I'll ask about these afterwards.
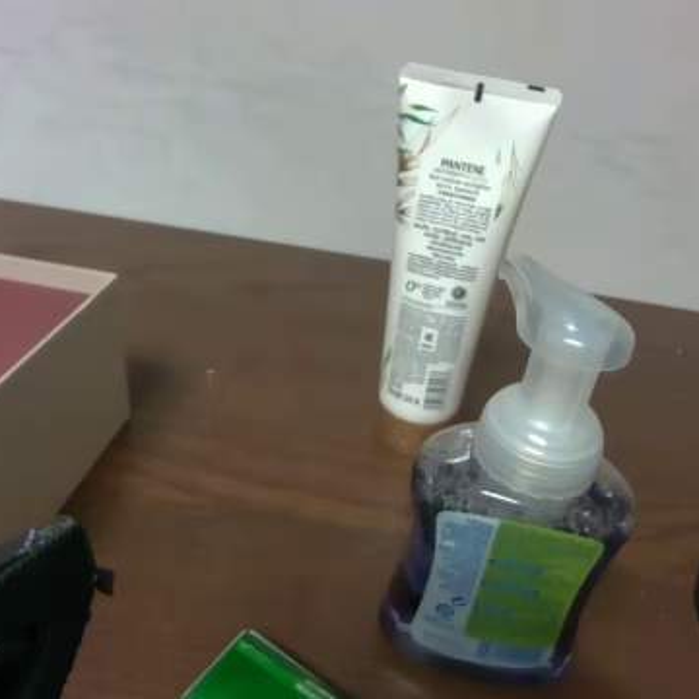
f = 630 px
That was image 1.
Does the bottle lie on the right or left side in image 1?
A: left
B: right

B

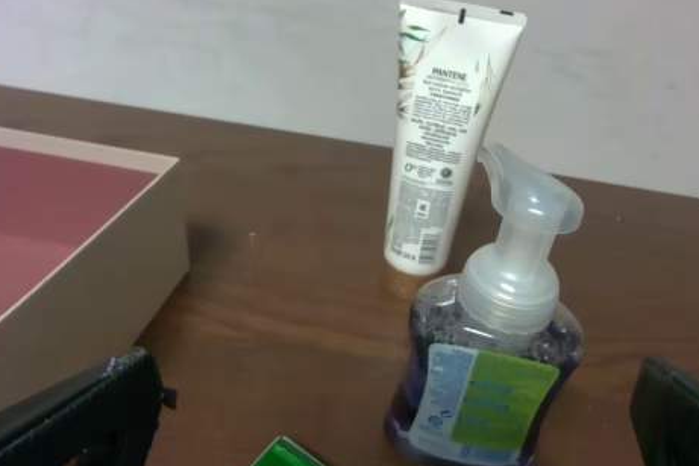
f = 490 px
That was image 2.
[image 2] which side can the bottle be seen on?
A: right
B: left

A

